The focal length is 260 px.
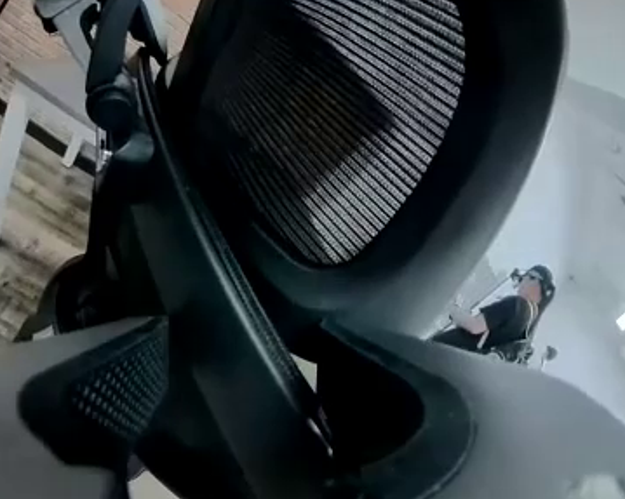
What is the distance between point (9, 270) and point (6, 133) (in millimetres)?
566

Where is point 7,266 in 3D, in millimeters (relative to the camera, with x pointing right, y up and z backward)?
(-1098, -138, -579)

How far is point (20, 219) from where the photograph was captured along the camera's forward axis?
678mm

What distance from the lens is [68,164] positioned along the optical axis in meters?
1.00

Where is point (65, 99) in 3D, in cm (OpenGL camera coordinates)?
(-58.4, 34.5, -38.0)

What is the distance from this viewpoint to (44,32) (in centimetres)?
54.6

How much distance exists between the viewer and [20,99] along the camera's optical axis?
0.31 metres

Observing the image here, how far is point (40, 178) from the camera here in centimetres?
83.6

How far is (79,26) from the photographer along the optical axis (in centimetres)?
12.9

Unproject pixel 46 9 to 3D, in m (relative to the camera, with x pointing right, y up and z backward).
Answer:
(-0.244, 0.224, -0.098)

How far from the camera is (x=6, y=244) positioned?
59.4 centimetres

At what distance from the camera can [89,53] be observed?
14.7 centimetres

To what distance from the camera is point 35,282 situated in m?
0.67
